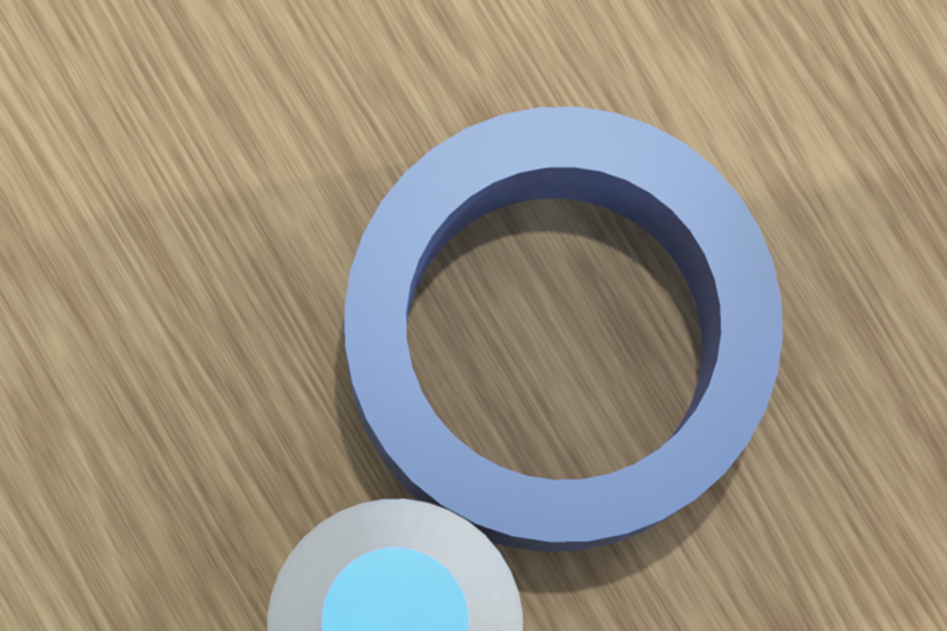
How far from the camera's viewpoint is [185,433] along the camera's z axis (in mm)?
799

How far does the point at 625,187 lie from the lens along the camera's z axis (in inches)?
30.35

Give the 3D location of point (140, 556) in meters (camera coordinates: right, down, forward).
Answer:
(-0.084, 0.061, 0.795)

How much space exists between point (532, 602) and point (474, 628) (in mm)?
130

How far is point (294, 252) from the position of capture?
80.5 centimetres

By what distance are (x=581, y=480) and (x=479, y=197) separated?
75 millimetres

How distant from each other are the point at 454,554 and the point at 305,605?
0.110 ft

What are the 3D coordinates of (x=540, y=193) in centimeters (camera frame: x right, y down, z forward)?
(1.7, -3.1, 80.0)

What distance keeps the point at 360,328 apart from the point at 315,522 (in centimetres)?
6.6

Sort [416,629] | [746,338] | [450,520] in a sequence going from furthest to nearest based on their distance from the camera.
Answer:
[746,338] → [450,520] → [416,629]

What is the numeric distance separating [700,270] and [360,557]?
16.5cm

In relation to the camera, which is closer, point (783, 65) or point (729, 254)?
point (729, 254)

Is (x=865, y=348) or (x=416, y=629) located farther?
(x=865, y=348)

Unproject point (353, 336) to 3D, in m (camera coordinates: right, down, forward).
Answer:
(-0.029, 0.005, 0.755)

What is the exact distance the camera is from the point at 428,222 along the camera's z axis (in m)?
0.76

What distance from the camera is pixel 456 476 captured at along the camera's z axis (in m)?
0.75

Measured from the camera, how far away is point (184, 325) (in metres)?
0.80

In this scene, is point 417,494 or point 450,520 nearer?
point 450,520

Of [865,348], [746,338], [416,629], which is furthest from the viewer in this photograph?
[865,348]

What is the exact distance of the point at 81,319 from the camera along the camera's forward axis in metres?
0.80

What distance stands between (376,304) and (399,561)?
0.12 metres

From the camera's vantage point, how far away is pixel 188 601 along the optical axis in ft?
2.60

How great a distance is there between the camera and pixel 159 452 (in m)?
0.80
